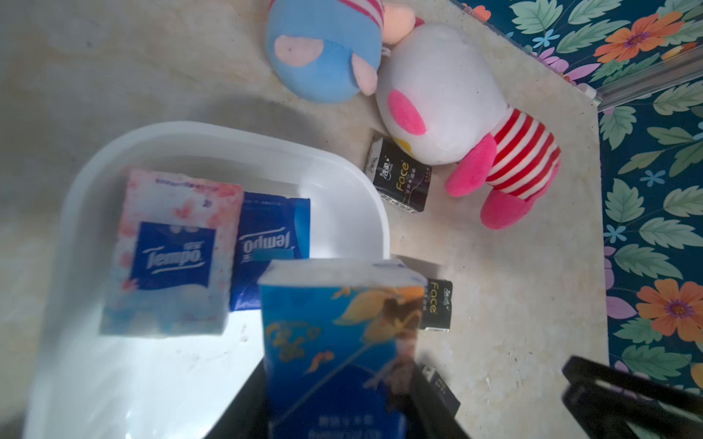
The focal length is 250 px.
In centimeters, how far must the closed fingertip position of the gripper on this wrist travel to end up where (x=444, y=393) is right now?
19.6

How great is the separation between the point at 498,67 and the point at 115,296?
466 mm

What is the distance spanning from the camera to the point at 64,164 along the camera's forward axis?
5.89 inches

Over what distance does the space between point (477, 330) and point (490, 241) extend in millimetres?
102

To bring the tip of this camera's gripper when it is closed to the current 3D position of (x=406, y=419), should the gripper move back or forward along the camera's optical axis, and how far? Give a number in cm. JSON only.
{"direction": "back", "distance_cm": 2.6}

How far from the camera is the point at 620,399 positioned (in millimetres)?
127

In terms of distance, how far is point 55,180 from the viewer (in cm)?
14.7

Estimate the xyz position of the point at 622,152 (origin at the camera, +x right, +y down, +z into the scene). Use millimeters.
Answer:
(543, -125, 473)

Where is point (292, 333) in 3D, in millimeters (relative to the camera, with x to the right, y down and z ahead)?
(-12, 26, 62)

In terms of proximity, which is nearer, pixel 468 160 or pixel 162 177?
pixel 162 177

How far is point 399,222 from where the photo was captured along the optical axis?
250mm

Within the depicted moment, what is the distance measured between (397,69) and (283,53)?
79 millimetres

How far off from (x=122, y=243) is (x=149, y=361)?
0.301 ft

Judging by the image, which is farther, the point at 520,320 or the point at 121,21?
the point at 520,320

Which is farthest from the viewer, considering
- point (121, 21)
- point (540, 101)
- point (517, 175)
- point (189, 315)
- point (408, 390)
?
point (540, 101)

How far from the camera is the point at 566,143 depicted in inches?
16.30

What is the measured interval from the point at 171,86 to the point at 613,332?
749mm

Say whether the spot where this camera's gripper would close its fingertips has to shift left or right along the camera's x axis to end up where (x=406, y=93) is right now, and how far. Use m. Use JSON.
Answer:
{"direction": "right", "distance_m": 0.046}

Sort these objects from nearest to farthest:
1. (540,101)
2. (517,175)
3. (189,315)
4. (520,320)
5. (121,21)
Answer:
(189,315) < (121,21) < (517,175) < (520,320) < (540,101)

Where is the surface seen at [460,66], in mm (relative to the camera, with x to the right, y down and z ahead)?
(92, -111, 188)

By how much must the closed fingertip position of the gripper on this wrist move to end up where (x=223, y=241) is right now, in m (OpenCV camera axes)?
(-0.061, -0.041, 0.031)

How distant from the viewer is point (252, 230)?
0.446 feet

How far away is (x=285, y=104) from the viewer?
20.9cm

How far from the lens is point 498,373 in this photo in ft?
0.967

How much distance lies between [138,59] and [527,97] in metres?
0.475

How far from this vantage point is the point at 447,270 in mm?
272

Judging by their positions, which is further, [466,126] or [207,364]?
[466,126]
